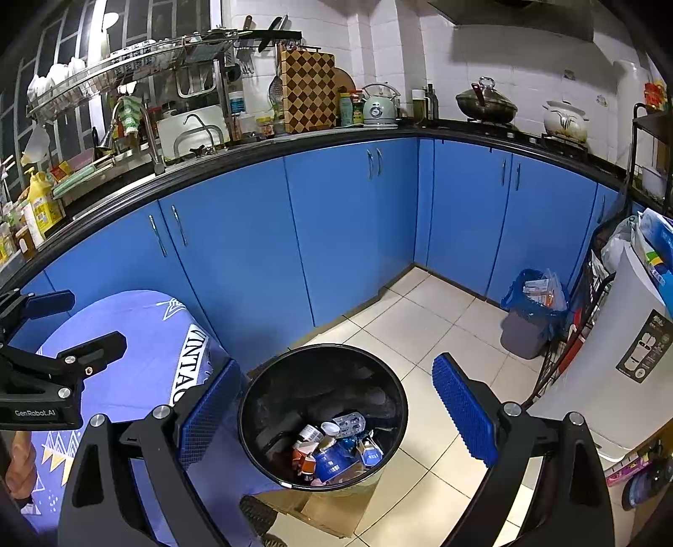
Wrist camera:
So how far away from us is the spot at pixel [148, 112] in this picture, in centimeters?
60.7 cm.

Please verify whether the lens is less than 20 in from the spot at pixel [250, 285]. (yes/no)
No.

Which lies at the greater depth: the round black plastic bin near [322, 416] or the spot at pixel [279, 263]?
The spot at pixel [279, 263].

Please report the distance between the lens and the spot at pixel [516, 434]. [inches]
2.1 in.

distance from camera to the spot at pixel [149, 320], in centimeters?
35.4 cm.

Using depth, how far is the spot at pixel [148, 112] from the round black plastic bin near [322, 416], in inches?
45.4 in.

